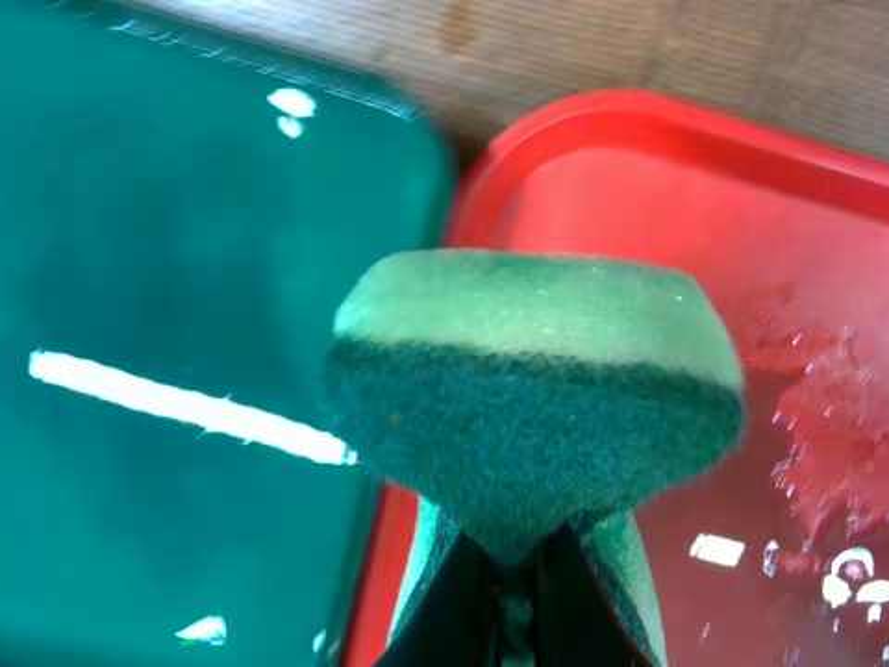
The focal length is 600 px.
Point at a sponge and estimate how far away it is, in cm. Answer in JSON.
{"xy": [532, 373], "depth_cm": 7.1}
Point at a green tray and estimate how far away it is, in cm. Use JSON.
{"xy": [158, 234], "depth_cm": 18.2}
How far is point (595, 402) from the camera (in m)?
0.072
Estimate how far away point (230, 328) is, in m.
0.193
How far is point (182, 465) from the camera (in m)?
0.211
